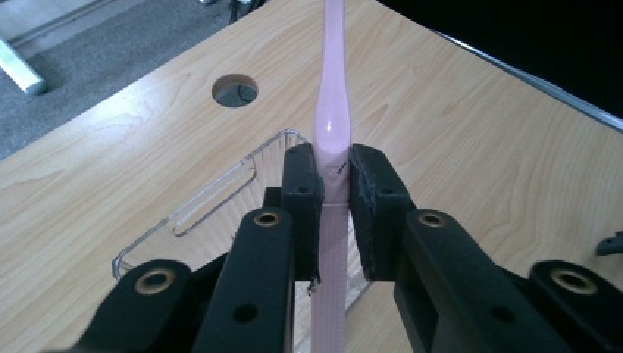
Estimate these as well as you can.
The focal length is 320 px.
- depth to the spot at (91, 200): 27.0 centimeters.
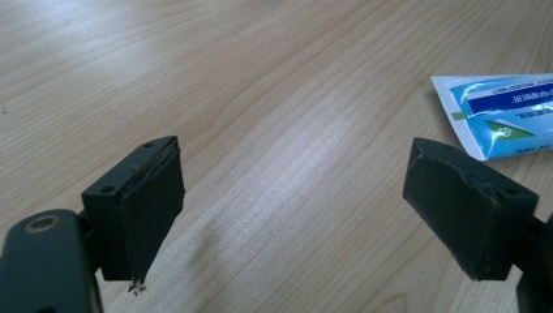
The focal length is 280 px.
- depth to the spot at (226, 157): 14.7 centimeters.
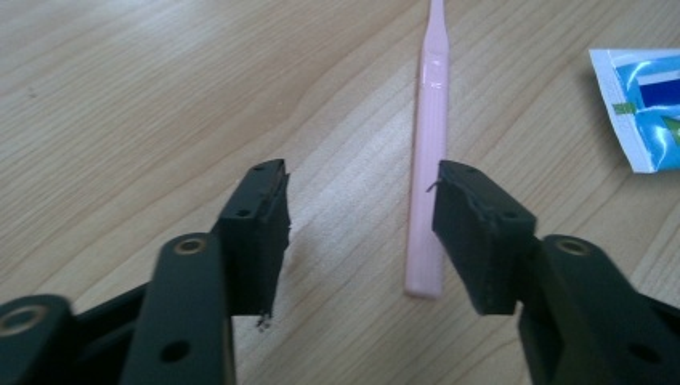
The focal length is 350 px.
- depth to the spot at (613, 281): 6.1 centimeters.
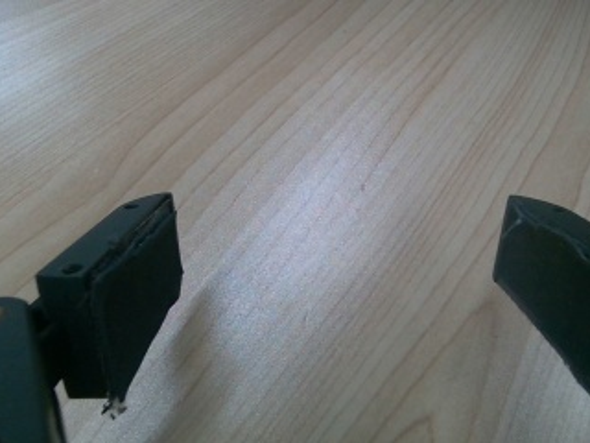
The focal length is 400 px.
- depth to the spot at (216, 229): 13.1 centimeters.
